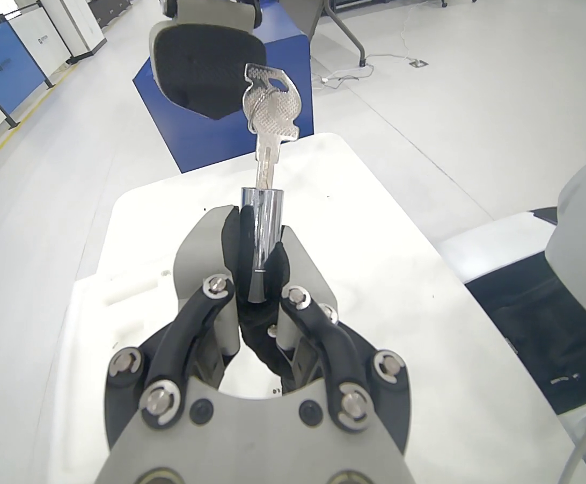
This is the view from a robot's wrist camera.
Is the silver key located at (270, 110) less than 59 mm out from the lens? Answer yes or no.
No

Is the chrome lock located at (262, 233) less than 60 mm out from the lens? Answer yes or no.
No

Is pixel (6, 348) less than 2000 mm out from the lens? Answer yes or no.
Yes

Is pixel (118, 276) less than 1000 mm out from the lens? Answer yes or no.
Yes

